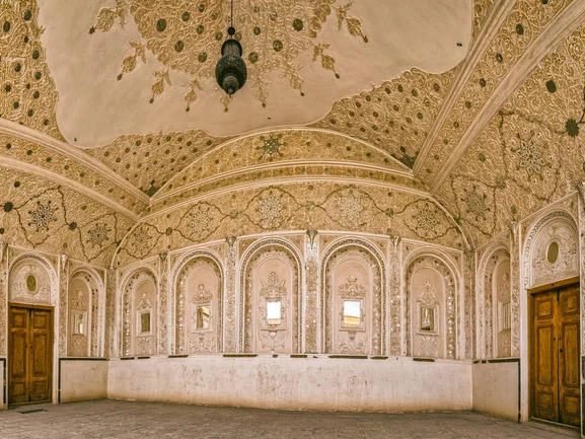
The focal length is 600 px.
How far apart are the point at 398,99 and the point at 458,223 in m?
3.19

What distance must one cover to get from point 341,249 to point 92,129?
5203mm

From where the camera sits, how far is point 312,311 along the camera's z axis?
38.3 ft

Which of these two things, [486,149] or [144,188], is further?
[144,188]

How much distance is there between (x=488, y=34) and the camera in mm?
7373

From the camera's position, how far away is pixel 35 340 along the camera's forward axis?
1219cm

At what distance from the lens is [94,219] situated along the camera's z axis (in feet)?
42.8

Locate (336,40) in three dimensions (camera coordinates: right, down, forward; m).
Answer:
(0.68, -2.78, 9.30)

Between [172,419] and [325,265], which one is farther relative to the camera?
[325,265]

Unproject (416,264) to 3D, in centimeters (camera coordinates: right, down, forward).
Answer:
(247, 89, 1198)

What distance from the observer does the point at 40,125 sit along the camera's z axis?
1004 cm

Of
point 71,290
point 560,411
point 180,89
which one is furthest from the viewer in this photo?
point 71,290

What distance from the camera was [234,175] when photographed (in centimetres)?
1289

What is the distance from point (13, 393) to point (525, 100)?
409 inches

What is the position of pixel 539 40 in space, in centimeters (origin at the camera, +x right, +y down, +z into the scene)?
(280, -203, 678)

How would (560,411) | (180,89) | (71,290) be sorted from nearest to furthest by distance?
1. (560,411)
2. (180,89)
3. (71,290)

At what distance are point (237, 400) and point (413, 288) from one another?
4.07m

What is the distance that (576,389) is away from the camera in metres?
8.08

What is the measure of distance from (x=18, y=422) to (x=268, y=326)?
474cm

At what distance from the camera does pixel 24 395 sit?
11.7 metres

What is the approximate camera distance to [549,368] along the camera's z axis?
8.81 m

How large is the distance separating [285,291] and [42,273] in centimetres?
506

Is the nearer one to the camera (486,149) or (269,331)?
(486,149)
